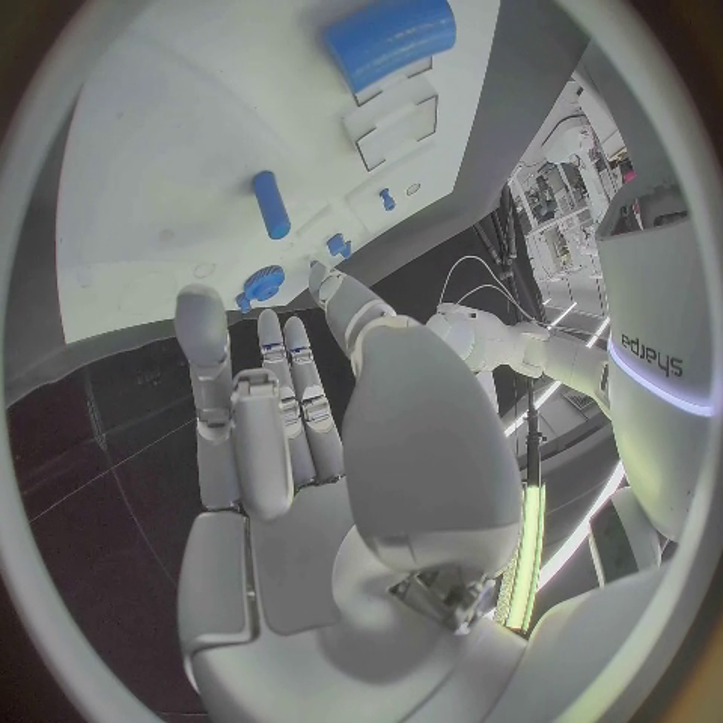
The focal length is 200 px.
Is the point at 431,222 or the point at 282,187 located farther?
the point at 431,222

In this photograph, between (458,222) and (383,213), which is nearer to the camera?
(383,213)

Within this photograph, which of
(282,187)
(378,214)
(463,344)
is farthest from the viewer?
(463,344)

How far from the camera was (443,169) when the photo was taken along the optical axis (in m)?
0.208

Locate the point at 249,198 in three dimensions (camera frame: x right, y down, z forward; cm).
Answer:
(-8.3, -10.4, 13.0)

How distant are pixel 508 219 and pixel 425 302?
1.319 ft

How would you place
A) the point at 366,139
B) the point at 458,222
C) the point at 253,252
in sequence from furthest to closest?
the point at 458,222, the point at 253,252, the point at 366,139

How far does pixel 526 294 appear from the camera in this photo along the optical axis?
1111 mm

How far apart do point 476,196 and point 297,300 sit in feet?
1.514

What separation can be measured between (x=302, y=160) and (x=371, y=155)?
0.176 ft

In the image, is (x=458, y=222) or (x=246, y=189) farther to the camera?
(x=458, y=222)

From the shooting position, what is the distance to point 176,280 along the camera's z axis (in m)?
0.151

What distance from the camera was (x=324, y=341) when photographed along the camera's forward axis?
103.6 centimetres

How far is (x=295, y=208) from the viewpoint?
6.84 inches

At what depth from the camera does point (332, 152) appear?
0.130m

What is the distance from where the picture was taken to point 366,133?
0.107 metres

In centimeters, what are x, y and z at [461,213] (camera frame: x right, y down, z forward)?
(26.8, -29.4, 41.3)

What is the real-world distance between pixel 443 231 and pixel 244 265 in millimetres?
520

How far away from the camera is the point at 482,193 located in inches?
13.36

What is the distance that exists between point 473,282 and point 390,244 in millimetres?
444

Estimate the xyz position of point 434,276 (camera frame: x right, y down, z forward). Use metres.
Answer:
(0.298, -0.250, 0.692)

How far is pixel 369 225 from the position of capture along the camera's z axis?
0.912 feet

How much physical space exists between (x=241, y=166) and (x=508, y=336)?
54.8 centimetres
